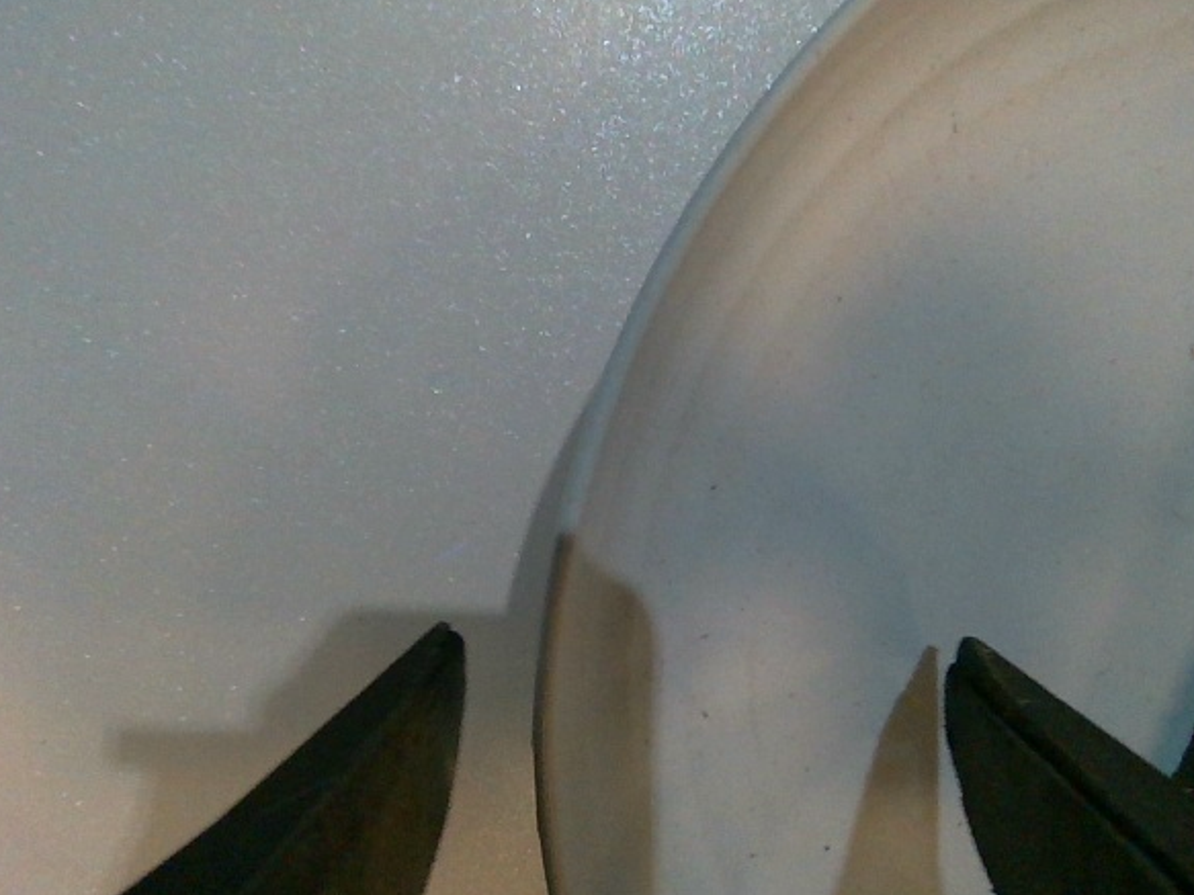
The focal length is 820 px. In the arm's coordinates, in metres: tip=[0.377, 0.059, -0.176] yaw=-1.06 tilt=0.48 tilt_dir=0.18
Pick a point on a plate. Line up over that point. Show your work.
Plate: pixel (934, 355)
Where the gripper would land: (696, 660)
Gap right in the image ≈ 0.030 m
Gap up in the image ≈ 0.038 m
Image right, in the arm's axes = (cos(yaw), sin(yaw)) = (cos(-1.06), sin(-1.06)) = (0.489, -0.872)
Image up, in the arm's axes = (-sin(yaw), cos(yaw)) = (0.872, 0.489)
Move = gap right × image right + gap up × image up = 0.030 × (0.489, -0.872) + 0.038 × (0.872, 0.489) = (0.048, -0.008) m
Target = tip + move = (0.377, 0.059) + (0.048, -0.008) = (0.425, 0.051) m
Distance to move = √(0.048² + (-0.008)²) = 0.049 m
Lined up before the move (within 0.02 m)? 0.049 ≥ 0.02, so no
